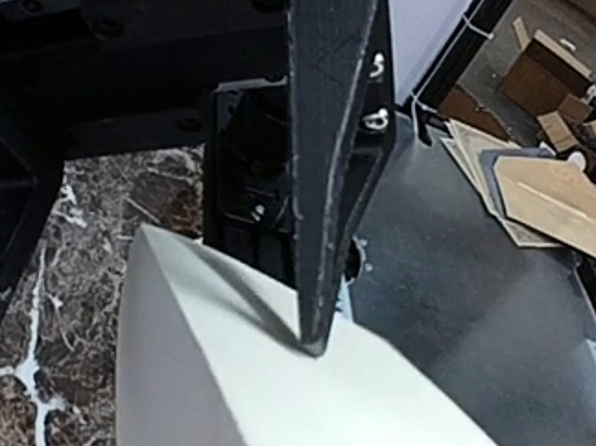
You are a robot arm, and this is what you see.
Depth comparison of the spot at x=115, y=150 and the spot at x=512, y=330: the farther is the spot at x=512, y=330.
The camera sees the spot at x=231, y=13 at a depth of 0.15 m.
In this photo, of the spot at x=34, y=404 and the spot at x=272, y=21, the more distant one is the spot at x=34, y=404.
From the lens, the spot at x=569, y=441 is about 0.53 m away.
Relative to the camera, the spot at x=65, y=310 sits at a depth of 0.39 m.
